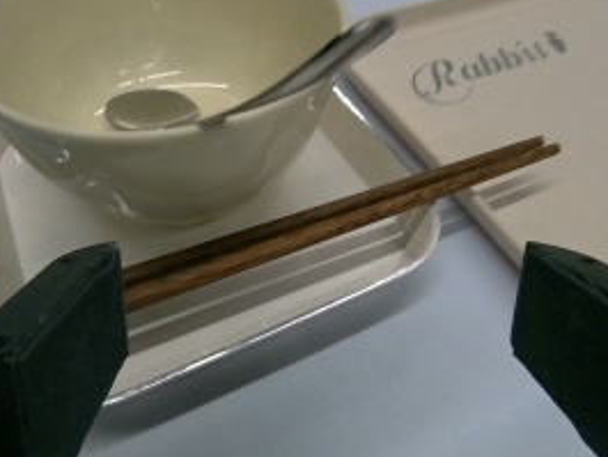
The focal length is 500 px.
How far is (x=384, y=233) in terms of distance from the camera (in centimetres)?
19.1

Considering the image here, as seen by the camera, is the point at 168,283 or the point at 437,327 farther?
the point at 437,327

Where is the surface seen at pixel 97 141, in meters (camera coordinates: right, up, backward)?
(-0.051, 0.021, -0.119)

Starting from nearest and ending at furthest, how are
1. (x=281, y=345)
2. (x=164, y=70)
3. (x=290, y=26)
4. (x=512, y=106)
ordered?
1. (x=281, y=345)
2. (x=290, y=26)
3. (x=164, y=70)
4. (x=512, y=106)

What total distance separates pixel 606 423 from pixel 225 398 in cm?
10.3

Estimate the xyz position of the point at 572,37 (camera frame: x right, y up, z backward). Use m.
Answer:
(0.147, 0.105, -0.286)

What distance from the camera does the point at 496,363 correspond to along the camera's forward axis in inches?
6.43

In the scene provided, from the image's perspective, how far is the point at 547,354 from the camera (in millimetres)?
88

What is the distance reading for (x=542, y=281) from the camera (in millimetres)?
88

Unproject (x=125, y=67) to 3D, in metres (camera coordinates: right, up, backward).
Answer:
(-0.076, 0.068, -0.207)

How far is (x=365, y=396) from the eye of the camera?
0.504 ft

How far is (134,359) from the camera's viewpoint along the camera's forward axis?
0.15m

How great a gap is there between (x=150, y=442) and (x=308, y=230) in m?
0.08

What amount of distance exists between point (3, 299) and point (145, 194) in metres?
0.06

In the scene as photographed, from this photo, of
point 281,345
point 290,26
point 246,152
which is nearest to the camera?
point 246,152

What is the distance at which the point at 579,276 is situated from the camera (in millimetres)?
82

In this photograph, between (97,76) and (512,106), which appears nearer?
(97,76)

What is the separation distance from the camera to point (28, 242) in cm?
17.7

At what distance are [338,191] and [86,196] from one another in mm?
98

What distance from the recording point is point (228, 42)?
211 mm

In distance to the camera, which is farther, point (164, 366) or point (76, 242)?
point (76, 242)

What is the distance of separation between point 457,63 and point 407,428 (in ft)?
0.63

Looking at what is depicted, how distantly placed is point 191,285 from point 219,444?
47 mm
